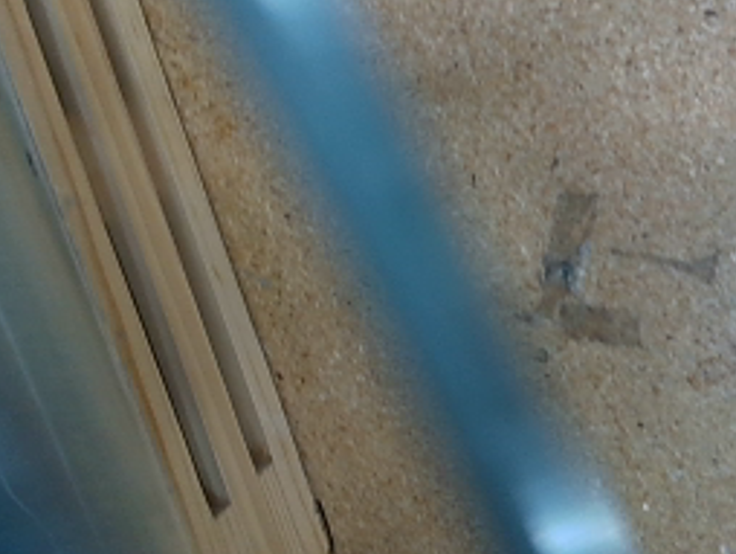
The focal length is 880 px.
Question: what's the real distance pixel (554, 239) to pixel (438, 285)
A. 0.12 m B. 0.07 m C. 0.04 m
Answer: C

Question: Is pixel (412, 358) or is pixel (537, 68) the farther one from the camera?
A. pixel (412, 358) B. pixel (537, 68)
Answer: A

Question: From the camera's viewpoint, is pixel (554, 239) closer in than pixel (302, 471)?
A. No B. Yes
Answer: B

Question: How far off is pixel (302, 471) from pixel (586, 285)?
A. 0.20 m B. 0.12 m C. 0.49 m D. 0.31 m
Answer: B

